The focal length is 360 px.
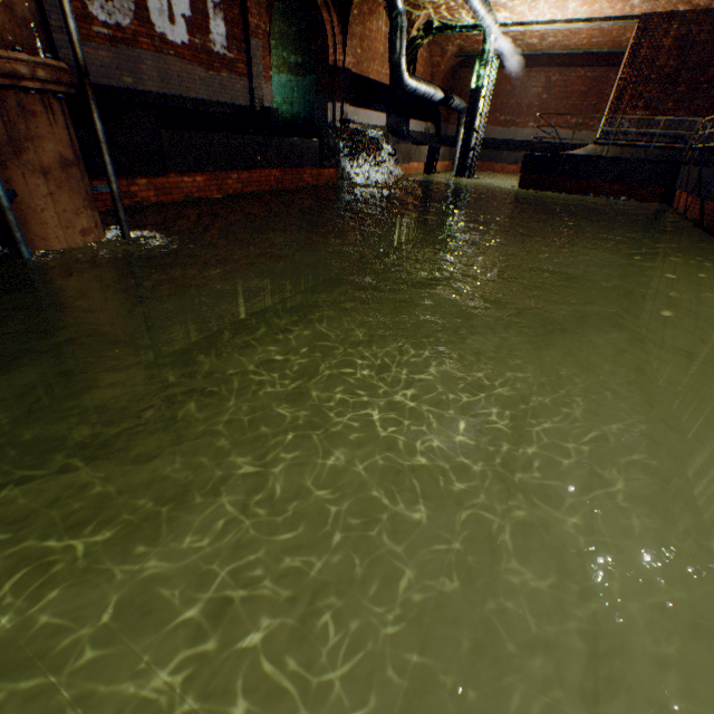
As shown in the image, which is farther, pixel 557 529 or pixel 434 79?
pixel 434 79

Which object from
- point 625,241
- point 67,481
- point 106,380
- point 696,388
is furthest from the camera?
point 625,241

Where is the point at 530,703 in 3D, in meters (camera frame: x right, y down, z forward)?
(1.88, 3.76, 3.87)

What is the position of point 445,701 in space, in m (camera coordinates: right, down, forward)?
(0.99, 3.82, 3.97)

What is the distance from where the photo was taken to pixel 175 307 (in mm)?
7750

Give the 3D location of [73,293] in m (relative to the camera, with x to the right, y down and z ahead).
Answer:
(-3.37, -0.75, 4.24)

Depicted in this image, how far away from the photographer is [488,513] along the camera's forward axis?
19.8 ft

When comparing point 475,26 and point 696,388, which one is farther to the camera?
point 475,26

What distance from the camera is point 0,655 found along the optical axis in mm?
4066

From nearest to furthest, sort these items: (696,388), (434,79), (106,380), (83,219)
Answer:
(83,219)
(106,380)
(696,388)
(434,79)

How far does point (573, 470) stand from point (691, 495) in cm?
162

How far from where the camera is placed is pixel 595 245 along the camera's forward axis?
1416 centimetres

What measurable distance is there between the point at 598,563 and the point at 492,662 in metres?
2.09

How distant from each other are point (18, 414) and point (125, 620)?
147 inches

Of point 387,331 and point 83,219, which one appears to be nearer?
point 83,219

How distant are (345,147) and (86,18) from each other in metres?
6.57

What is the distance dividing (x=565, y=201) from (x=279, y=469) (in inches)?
575

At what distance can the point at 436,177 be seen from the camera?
19.8 metres

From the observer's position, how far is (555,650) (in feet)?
14.0

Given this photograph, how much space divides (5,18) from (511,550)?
27.2 feet

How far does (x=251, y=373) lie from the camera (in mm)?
8648

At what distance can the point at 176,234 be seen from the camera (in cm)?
727

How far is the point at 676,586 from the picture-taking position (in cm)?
454
